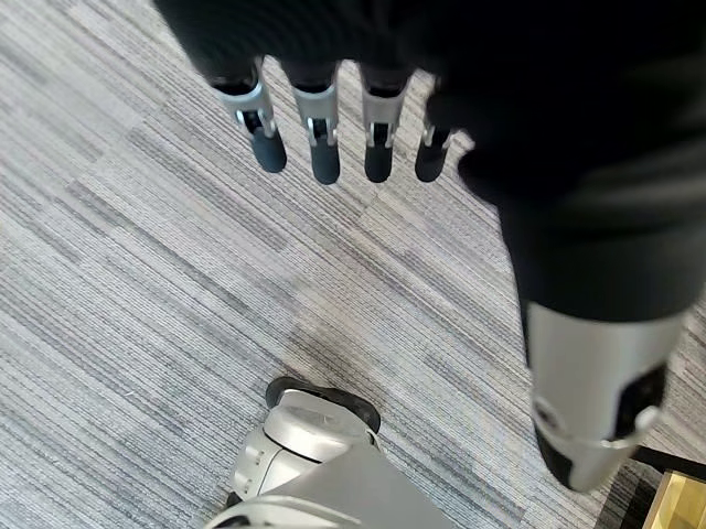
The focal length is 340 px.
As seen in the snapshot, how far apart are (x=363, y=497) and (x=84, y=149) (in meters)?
0.674

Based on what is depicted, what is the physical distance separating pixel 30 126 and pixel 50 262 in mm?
231

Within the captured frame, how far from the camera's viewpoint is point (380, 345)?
0.579 metres

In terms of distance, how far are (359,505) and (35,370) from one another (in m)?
0.594

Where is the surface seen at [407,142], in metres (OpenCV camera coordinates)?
(0.088, -0.262, 0.634)

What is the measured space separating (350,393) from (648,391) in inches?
20.56

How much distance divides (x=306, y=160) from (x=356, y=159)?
0.294ft

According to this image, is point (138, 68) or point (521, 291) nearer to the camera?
point (521, 291)

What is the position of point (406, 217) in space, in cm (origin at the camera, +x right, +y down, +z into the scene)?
(8.4, -12.2, 61.8)

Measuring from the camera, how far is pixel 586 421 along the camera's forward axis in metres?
0.078

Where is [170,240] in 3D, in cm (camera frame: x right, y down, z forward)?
(-30.5, -7.2, 56.0)

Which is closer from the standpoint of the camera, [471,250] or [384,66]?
[384,66]

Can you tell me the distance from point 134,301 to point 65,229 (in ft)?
0.510

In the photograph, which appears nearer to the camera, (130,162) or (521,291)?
(521,291)

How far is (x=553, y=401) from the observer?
0.266 ft

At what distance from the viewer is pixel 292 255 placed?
58.2 centimetres

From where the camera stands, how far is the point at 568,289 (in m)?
0.062

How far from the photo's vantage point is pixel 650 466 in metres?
0.584

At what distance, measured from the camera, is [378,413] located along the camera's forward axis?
1.843 feet

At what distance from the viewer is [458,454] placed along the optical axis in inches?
22.63

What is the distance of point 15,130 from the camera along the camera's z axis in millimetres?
553
